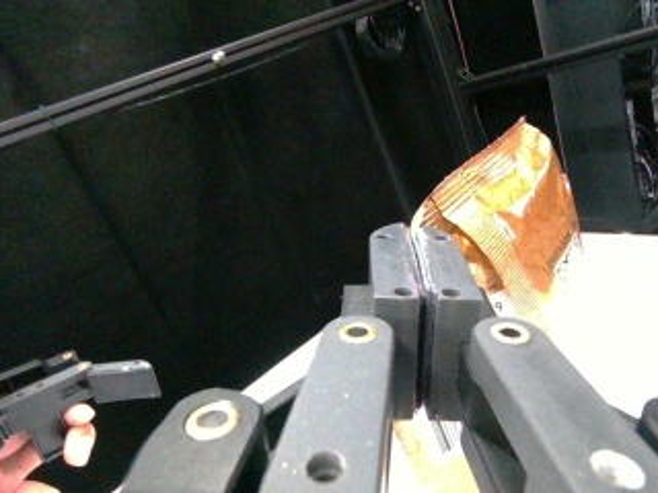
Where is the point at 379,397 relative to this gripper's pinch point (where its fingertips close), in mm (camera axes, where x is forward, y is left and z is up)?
(-53, 12, -13)

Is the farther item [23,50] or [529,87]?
[529,87]

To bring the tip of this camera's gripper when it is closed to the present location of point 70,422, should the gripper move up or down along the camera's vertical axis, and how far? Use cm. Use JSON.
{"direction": "down", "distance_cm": 10.0}

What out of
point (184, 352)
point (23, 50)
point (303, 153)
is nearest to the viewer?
point (23, 50)

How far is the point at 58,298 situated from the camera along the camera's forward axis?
0.945 meters

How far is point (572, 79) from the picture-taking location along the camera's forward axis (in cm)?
121.1

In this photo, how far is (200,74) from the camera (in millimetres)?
1003

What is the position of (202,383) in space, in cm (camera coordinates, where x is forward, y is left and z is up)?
(108.1, 29.5, -32.2)

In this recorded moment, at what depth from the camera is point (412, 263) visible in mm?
93

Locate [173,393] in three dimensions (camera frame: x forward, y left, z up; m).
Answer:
(1.055, 0.352, -0.337)

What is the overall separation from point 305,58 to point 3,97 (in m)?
0.648

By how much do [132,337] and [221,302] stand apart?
20.0 centimetres

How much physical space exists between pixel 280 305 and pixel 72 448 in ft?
2.898

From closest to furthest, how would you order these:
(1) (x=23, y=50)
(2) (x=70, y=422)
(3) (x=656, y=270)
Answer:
(2) (x=70, y=422) → (3) (x=656, y=270) → (1) (x=23, y=50)

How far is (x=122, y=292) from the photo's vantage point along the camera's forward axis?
996mm

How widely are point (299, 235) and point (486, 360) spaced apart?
1126mm

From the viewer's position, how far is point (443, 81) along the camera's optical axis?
1.318 m

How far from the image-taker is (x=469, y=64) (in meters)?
1.318

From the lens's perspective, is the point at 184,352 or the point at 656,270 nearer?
the point at 656,270

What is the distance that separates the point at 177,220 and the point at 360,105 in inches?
23.20

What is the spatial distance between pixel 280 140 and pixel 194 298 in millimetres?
440

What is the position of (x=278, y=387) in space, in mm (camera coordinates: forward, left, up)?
(463, 50, -144)

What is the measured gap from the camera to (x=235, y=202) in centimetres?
109.9

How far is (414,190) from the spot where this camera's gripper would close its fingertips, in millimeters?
1291

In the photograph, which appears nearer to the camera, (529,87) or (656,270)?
(656,270)

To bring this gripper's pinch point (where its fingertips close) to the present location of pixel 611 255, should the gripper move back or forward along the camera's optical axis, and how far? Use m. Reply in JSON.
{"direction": "forward", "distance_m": 0.296}

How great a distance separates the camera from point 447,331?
80mm
